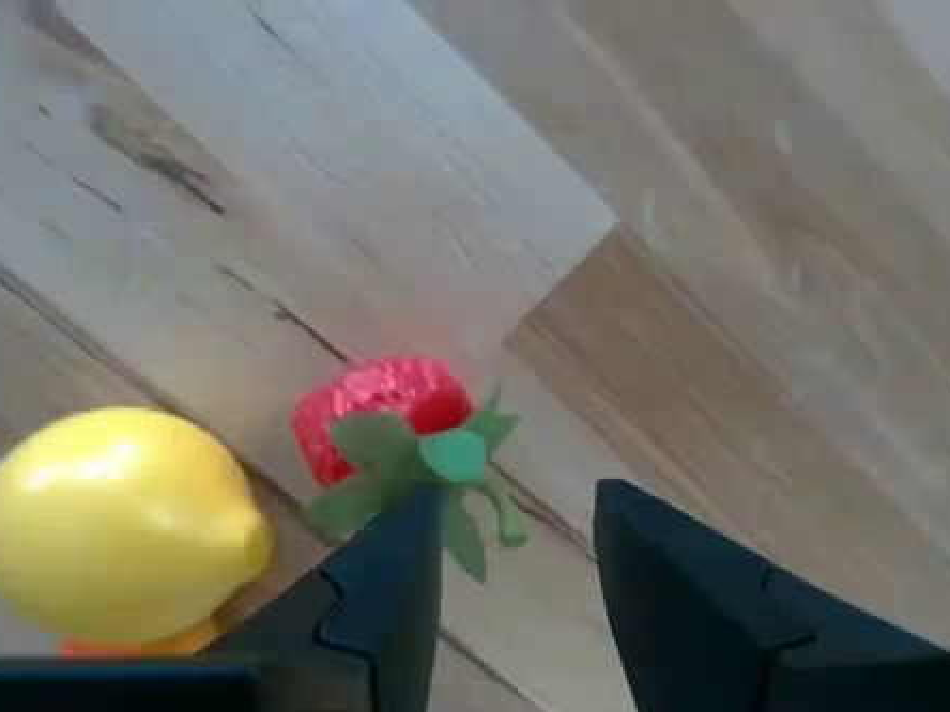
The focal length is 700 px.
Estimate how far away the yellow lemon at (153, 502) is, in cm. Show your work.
Actual span ≈ 4.6 cm
Edge pixels: (33, 623), (218, 438)
Apparent span = √((218 - 33)² + (623 - 438)²) = 262 px
Depth = focal length · actual span / apparent span = 700 · 4.6 / 262 = 12.3 cm
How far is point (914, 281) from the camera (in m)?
0.122
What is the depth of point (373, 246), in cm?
13.2
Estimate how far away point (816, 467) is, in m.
0.134
